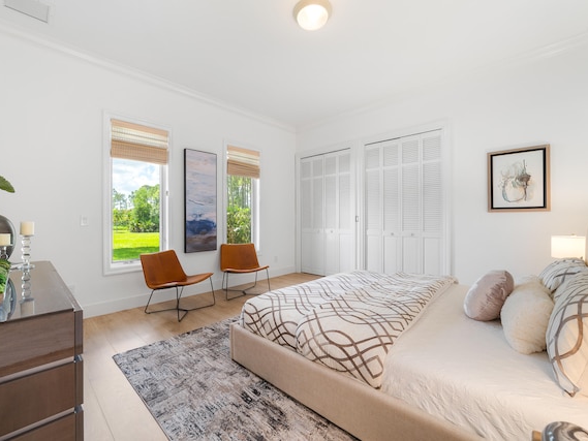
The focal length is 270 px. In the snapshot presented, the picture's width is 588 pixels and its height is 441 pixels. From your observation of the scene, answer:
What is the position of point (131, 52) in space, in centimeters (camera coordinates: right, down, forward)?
(-186, -192, 304)

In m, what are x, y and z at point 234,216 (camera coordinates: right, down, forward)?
(-1.07, -0.07, 4.77)

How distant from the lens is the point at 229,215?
4.69 meters

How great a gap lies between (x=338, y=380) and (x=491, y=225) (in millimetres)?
3160

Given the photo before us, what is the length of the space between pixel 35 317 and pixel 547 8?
424 cm

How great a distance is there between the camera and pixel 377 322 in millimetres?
1597

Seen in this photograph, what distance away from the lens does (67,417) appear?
0.96 metres

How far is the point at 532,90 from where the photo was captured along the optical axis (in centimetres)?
324

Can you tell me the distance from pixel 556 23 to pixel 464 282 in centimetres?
298

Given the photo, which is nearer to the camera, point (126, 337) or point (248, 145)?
point (126, 337)

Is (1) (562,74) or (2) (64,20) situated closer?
(2) (64,20)

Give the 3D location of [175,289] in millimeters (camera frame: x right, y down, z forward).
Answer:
(-1716, 999, 3848)

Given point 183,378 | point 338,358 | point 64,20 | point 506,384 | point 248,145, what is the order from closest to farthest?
point 506,384 < point 338,358 < point 183,378 < point 64,20 < point 248,145

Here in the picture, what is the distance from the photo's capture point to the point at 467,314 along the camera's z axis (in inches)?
71.9

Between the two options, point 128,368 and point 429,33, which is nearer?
point 128,368

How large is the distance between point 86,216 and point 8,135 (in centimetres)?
102

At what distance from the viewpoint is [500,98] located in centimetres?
344

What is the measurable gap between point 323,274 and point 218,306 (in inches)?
92.9

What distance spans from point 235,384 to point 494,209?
3593 mm

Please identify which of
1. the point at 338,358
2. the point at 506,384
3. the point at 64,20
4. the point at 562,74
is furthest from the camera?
the point at 562,74

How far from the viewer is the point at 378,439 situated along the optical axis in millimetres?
1361

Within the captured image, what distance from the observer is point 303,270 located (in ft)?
18.6

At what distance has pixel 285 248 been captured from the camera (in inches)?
219
